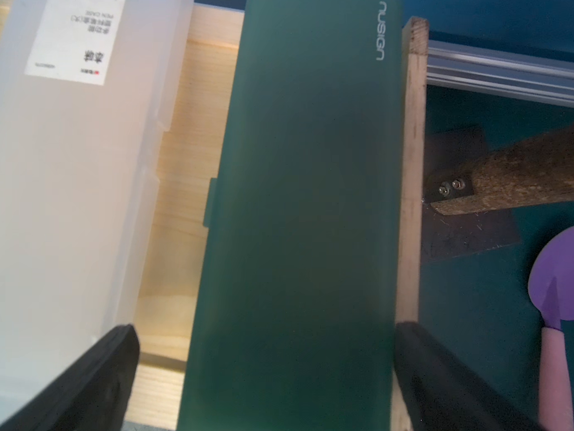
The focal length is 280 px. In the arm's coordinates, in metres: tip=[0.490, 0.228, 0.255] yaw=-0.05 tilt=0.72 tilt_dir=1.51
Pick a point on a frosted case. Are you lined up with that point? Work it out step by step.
Frosted case: at (41, 164)
Spot straight below the gripper: (259, 340)
Gap right in the picture ≈ -0.090 m
Gap up in the picture ≈ 0.061 m
Picture right, in the arm's axes = (cos(yaw), sin(yaw)) = (cos(-0.05), sin(-0.05)) = (0.999, -0.050)
Picture up, in the arm's axes = (-sin(yaw), cos(yaw)) = (0.050, 0.999)
Move = gap right · picture right + gap up · picture up = -0.090 · (0.999, -0.050) + 0.061 · (0.050, 0.999) = (-0.087, 0.065) m
Target = tip + move = (0.490, 0.228) + (-0.087, 0.065) = (0.403, 0.293) m
Distance to move = √((-0.087)² + 0.065²) = 0.109 m
Lined up (within 0.02 m)? 0.109 ≥ 0.02, so no
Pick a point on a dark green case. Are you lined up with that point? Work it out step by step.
Dark green case: at (300, 208)
Spot straight below the gripper: (259, 340)
Gap right in the picture ≈ 0.016 m
Gap up in the picture ≈ 0.045 m
Picture right, in the arm's axes = (cos(yaw), sin(yaw)) = (cos(-0.05), sin(-0.05)) = (0.999, -0.050)
Picture up, in the arm's axes = (-sin(yaw), cos(yaw)) = (0.050, 0.999)
Move = gap right · picture right + gap up · picture up = 0.016 · (0.999, -0.050) + 0.045 · (0.050, 0.999) = (0.018, 0.044) m
Target = tip + move = (0.490, 0.228) + (0.018, 0.044) = (0.508, 0.272) m
Distance to move = √(0.018² + 0.044²) = 0.048 m
Lined up (within 0.02 m)? 0.048 ≥ 0.02, so no
